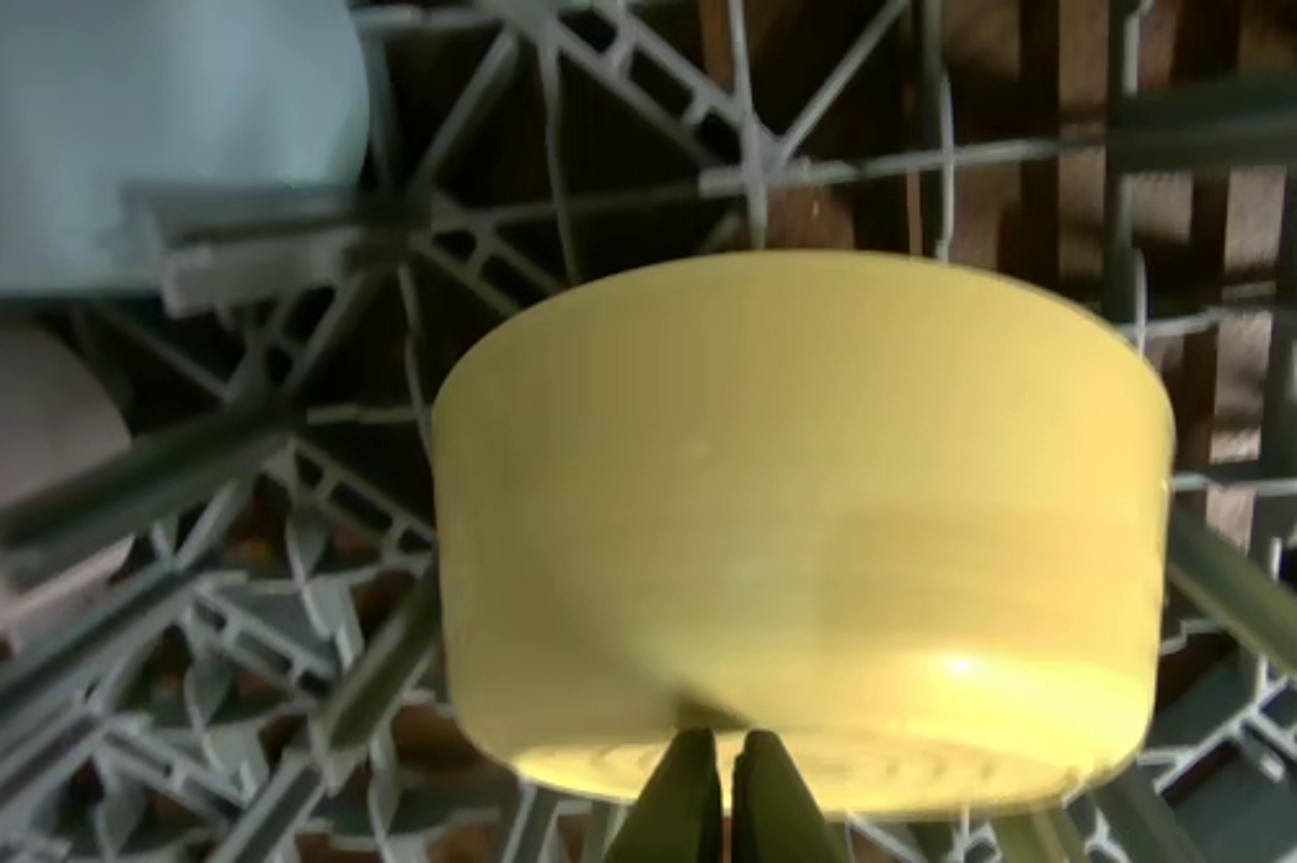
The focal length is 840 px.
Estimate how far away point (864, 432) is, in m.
0.094
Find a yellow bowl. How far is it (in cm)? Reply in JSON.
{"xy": [804, 456], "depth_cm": 9.4}
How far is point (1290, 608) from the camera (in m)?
0.130
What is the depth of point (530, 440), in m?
0.107
